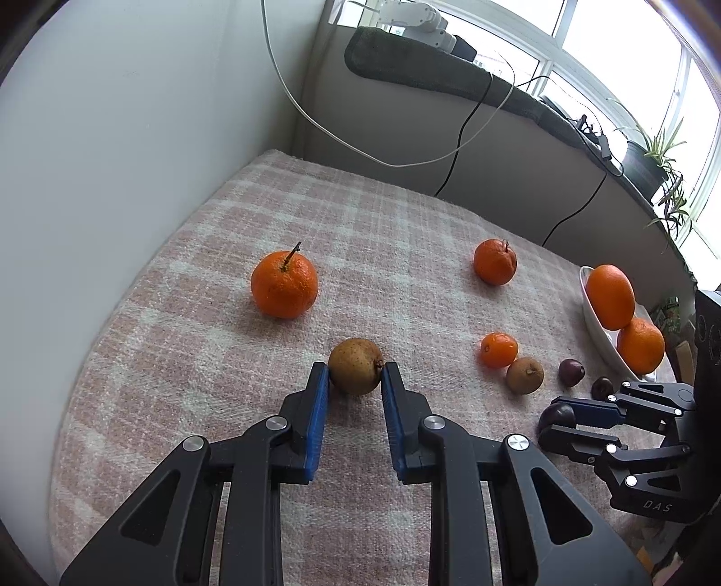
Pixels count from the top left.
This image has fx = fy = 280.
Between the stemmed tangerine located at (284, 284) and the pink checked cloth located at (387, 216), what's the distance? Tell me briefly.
Somewhere around 148 mm.

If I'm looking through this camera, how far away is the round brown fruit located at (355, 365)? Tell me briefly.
Roughly 117 mm from the viewpoint.

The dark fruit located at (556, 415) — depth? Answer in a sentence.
I'd estimate 127 mm.

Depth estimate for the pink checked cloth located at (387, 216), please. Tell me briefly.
Depth: 250 mm.

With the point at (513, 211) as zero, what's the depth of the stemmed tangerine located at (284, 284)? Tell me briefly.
Roughly -282 mm.

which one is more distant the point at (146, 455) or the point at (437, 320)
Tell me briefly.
The point at (437, 320), I'd say.

